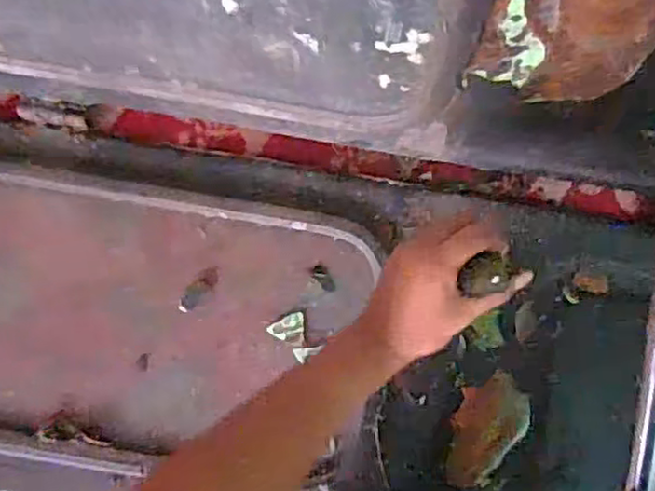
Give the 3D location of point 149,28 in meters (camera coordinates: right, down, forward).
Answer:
(-0.134, -0.162, 0.532)

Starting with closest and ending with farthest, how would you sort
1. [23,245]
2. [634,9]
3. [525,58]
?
1. [634,9]
2. [525,58]
3. [23,245]

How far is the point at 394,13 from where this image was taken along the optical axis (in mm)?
481

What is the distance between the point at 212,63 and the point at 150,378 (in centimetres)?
29.2

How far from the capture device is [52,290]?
2.102ft

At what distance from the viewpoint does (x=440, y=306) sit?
48.0cm

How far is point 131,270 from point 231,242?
0.097 m

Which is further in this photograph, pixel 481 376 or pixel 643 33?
pixel 481 376

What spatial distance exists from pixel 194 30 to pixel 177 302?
25.1 cm

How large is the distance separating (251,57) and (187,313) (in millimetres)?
246

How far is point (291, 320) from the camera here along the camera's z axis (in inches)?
25.66

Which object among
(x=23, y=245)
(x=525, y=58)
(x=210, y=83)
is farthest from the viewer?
(x=23, y=245)

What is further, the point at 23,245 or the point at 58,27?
the point at 23,245

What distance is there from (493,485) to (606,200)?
30.6 centimetres

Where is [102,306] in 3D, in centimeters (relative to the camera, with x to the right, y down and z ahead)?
(-21.1, 6.0, 64.2)

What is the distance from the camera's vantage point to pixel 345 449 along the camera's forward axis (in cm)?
63.5

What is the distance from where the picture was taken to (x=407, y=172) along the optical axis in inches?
27.37

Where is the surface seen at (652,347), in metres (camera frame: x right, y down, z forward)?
(0.213, 0.068, 0.443)

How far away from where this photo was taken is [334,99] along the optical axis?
581 mm

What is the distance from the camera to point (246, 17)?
1.655 ft

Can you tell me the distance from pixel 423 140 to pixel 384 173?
76 millimetres

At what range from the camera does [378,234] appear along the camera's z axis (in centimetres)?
66.1
